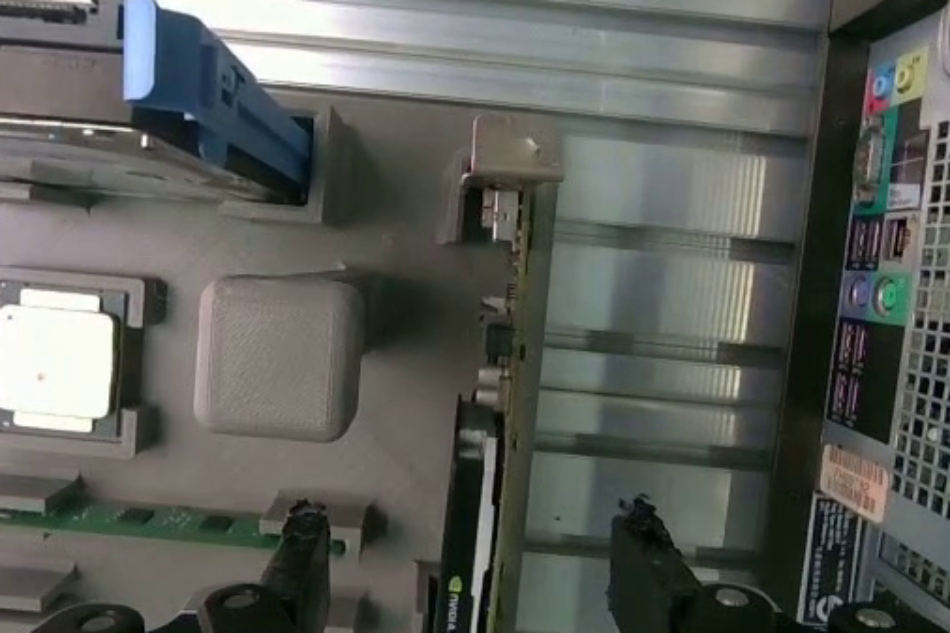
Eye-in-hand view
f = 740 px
Width of the grey block at (278,340) please. Round it.
1 inch.
What's the camera depth reading for the grey block at (278,340)? Round it.
5 inches.
